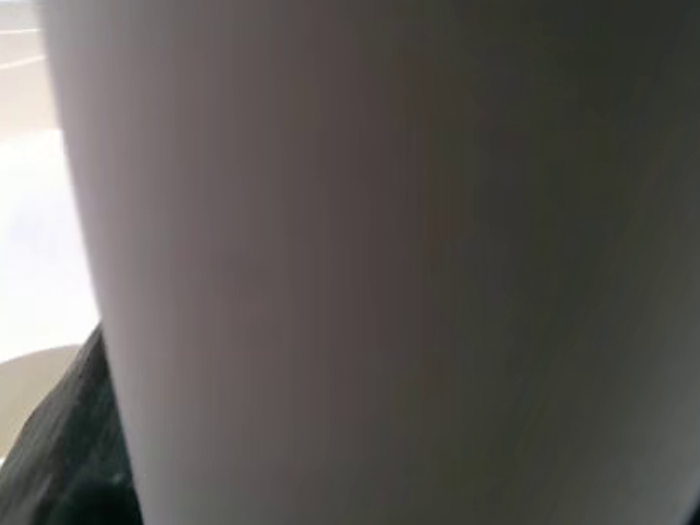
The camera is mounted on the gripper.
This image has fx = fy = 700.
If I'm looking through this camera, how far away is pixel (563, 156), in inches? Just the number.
1.7

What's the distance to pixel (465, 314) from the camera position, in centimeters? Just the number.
4.7

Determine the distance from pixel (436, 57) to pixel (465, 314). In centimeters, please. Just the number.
1.7

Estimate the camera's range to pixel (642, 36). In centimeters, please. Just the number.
4.0

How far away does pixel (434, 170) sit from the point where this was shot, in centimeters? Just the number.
4.3

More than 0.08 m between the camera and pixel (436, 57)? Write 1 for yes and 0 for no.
0

